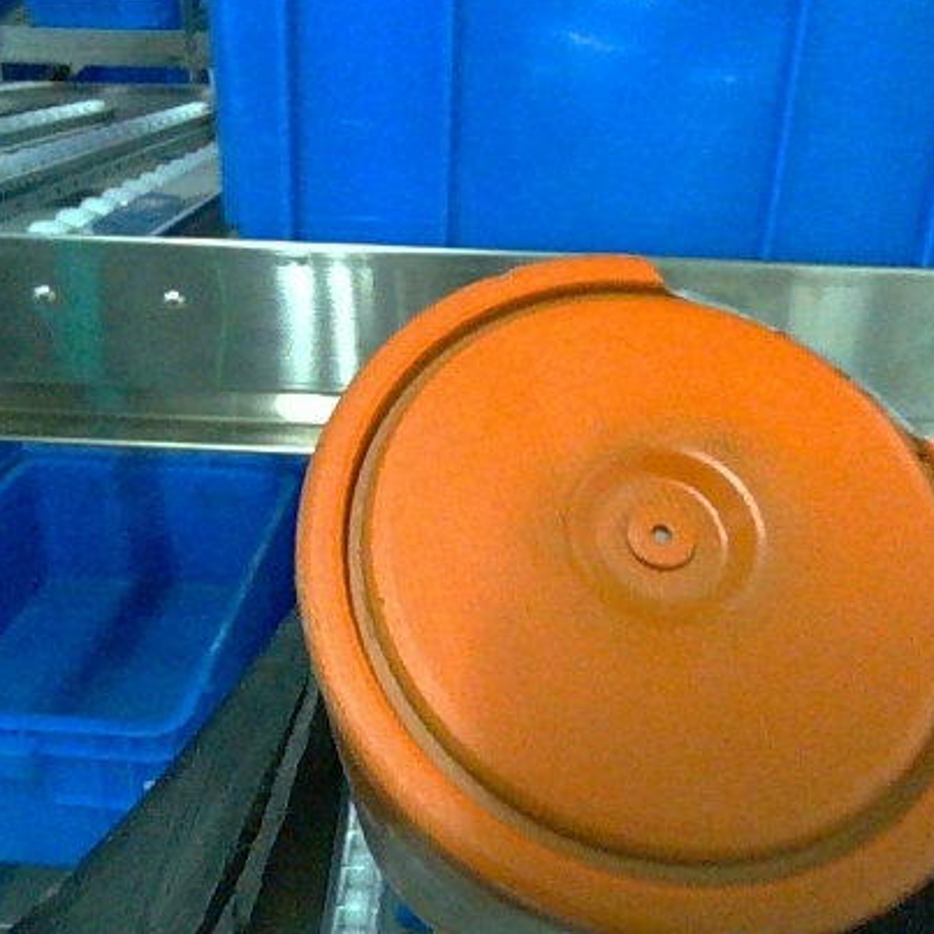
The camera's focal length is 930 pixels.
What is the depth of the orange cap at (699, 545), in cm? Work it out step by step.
Real size ≈ 4.3 cm
Opposite edges: (491, 885), (815, 358)
Size in the image = √((815 - 491)² + (885 - 358)²) = 619 px
Distance from the camera = focal length · real size / size in the image = 930 · 4.3 / 619 = 6.5 cm
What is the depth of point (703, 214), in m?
0.387
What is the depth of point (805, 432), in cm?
6.5
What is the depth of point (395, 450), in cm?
6.5
